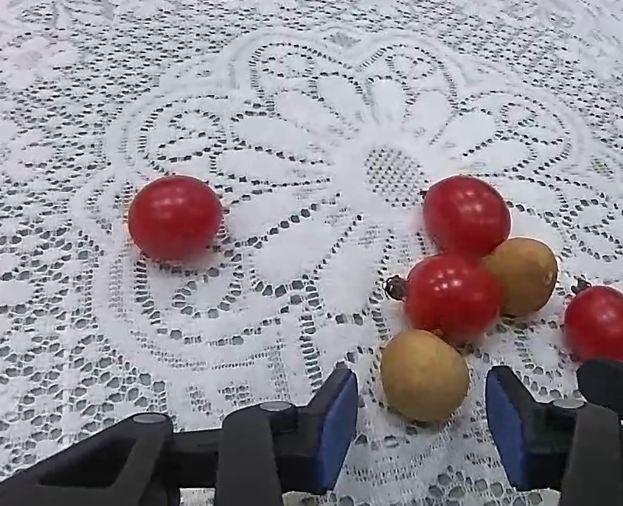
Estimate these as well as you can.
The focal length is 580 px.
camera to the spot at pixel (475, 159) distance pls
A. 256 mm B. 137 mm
A
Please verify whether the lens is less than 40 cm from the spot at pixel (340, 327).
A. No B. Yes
B
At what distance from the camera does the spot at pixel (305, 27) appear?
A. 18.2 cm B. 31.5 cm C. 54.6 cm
B
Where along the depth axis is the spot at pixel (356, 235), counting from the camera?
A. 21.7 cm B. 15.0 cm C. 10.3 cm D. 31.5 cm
A
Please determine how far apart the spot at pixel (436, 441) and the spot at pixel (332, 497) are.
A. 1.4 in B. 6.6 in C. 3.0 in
A
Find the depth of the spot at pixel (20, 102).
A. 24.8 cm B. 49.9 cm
A
